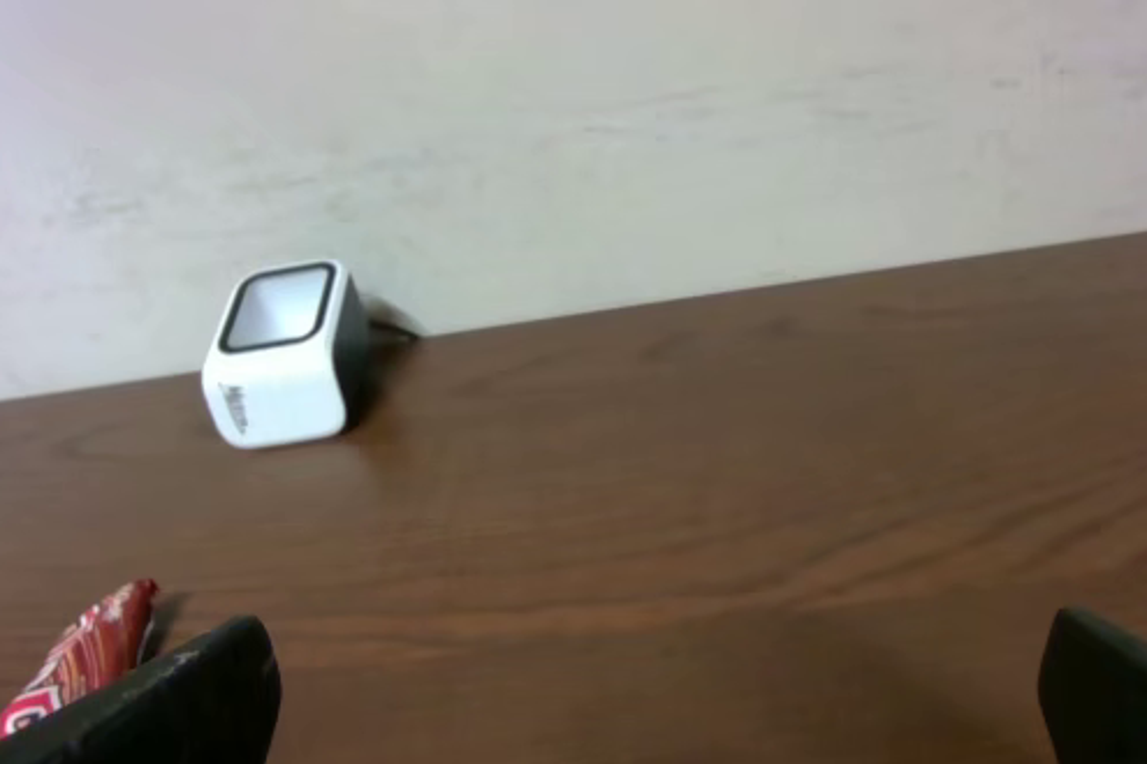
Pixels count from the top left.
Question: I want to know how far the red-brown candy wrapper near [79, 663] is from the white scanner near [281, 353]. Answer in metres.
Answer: Close to 0.214 metres.

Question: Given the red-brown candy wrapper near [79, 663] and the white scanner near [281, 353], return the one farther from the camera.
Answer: The white scanner is further.

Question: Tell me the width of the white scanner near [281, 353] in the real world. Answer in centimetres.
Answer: Best guess: 11.1 centimetres.

